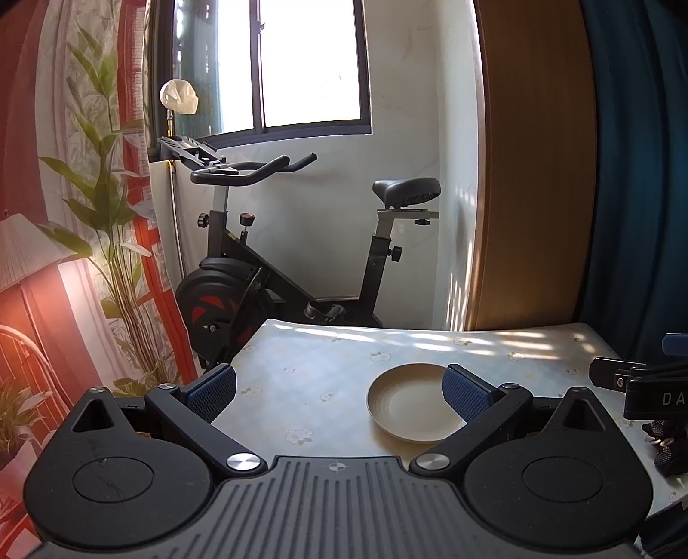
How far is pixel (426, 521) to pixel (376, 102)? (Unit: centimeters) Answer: ~129.8 centimeters
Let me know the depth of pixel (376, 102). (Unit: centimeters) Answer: ~108.3 centimeters
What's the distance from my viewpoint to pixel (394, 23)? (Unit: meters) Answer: ~0.913 meters
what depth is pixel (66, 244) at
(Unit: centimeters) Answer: ~49.8 centimeters
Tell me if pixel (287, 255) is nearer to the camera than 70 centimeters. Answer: no
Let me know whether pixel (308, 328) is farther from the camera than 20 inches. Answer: yes
